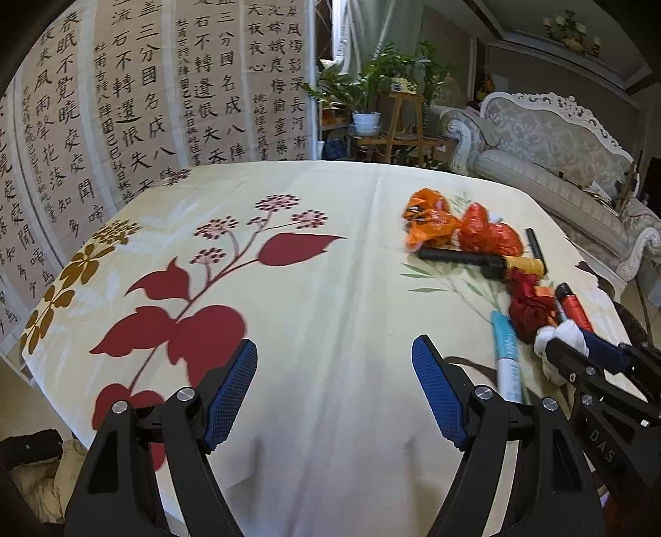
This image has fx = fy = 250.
If I'm looking through this camera, how far away is the spot at pixel (490, 192) (millimetres)? Roughly is fine. Just the number. -> 369
Which is closer to the camera if you compare the spot at pixel (424, 418) and the spot at pixel (279, 306)? -> spot at pixel (424, 418)
Range to the spot at pixel (191, 326) (millimetres)? Roughly is fine. Just the number. -> 170
